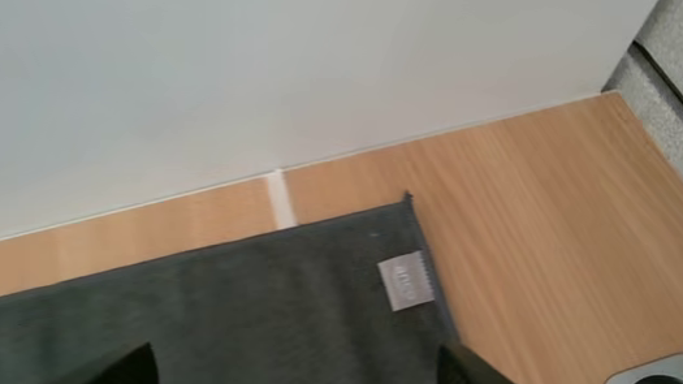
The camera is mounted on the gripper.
The camera sees the small grey sewn label at [405, 275] at a depth of 29 centimeters.
